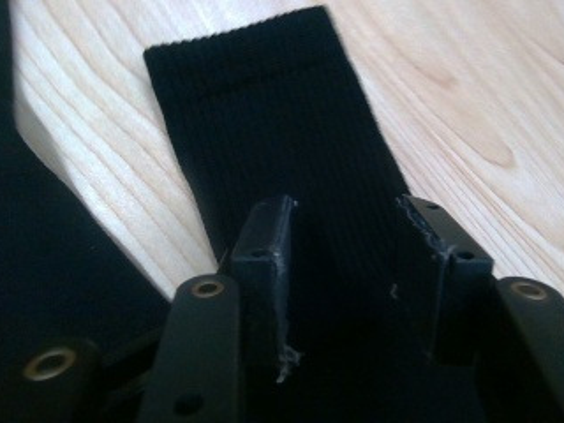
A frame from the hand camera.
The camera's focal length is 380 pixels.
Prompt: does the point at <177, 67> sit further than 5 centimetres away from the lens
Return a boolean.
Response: true

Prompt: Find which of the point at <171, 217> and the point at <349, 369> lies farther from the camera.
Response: Of the point at <171, 217> and the point at <349, 369>, the one farther from the camera is the point at <171, 217>.

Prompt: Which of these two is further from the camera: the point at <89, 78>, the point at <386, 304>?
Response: Of the point at <89, 78> and the point at <386, 304>, the one sitting further away is the point at <89, 78>.

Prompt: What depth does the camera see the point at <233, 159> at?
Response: The range from the camera to the point at <233, 159> is 11.8 centimetres.

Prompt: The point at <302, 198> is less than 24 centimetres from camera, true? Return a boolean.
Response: true

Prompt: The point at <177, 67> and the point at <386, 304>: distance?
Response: The point at <177, 67> and the point at <386, 304> are 10.5 centimetres apart.

